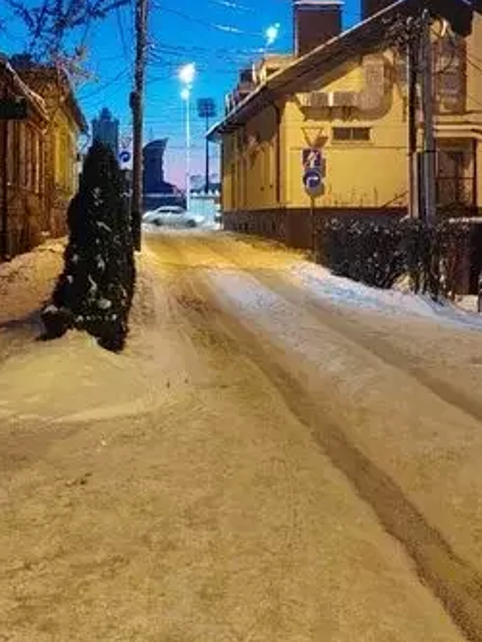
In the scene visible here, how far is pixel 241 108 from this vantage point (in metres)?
48.9

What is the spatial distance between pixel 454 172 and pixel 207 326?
2730cm

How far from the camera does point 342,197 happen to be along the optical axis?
130ft

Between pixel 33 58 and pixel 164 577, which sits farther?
pixel 33 58

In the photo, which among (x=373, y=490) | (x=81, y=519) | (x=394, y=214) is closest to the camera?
(x=81, y=519)

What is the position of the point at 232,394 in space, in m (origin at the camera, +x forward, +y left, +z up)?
(9.60, 0.08, -0.62)

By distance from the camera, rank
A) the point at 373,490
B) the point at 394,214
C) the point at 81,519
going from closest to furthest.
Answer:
the point at 81,519 < the point at 373,490 < the point at 394,214

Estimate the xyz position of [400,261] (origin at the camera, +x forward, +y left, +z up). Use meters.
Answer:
(21.64, -3.11, 1.20)

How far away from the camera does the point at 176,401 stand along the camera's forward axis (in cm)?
899

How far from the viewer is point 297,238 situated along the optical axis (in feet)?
130

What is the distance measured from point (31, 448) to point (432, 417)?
3.43m

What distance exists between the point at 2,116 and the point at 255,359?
1123 cm

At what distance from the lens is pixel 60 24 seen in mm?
43457

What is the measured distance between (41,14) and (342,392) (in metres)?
37.0

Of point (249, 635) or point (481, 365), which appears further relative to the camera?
point (481, 365)

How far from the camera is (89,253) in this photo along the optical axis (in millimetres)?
10184

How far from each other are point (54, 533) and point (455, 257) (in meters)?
18.8

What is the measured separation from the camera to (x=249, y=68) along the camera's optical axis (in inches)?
2320

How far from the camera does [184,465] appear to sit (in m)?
6.99

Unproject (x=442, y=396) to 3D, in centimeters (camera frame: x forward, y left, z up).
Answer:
(1007, -179, -65)

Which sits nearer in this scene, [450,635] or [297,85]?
[450,635]

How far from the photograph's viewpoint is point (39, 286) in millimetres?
18568

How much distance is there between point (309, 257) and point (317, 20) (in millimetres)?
18301
